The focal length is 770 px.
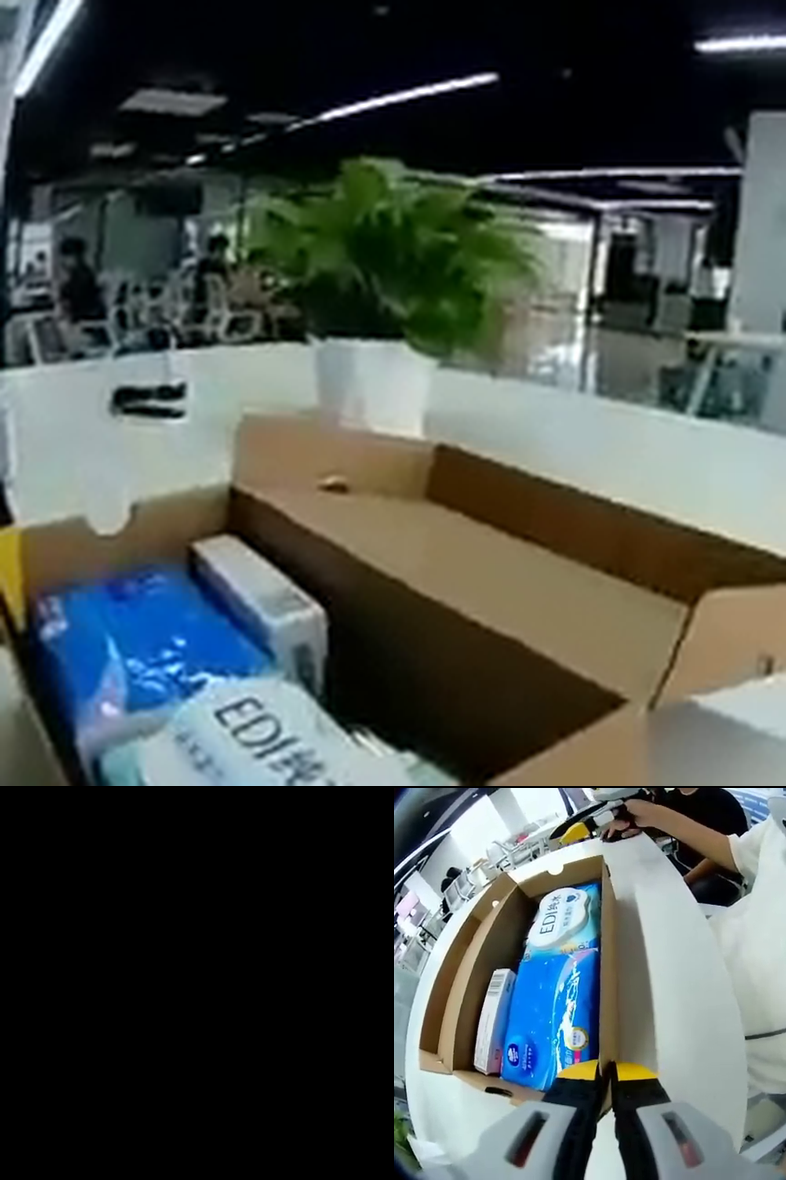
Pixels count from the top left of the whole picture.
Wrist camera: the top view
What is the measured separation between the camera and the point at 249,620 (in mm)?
337

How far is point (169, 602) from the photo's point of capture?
35.5 cm

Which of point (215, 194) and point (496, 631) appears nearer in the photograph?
point (496, 631)

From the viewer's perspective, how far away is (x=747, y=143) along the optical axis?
529.7 centimetres

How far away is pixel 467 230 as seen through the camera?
88.9cm

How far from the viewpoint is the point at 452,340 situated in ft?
2.940

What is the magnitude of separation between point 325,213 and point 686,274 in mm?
5286

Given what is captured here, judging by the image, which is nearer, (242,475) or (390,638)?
(390,638)

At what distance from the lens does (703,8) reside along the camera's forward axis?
350.6cm

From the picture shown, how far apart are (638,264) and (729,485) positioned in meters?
5.210

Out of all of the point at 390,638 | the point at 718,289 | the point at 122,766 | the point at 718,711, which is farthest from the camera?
the point at 718,289

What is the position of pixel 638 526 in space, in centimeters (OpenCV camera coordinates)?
(13.0, 7.1, 38.8)

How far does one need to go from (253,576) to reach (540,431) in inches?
28.74

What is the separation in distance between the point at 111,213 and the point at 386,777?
20.565 feet

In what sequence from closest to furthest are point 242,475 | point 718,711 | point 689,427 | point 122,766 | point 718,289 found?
1. point 122,766
2. point 718,711
3. point 242,475
4. point 689,427
5. point 718,289

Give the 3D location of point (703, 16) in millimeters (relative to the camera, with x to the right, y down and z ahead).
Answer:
(1498, -2122, 3608)

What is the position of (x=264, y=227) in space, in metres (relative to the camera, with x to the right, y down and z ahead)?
(-0.173, -0.203, 0.945)

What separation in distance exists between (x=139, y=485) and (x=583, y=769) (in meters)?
0.657

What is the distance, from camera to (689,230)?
5472mm

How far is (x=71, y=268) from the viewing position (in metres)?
5.207

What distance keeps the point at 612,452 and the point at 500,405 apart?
335mm

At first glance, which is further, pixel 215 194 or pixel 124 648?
pixel 215 194

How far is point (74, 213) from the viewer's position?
5.631 meters
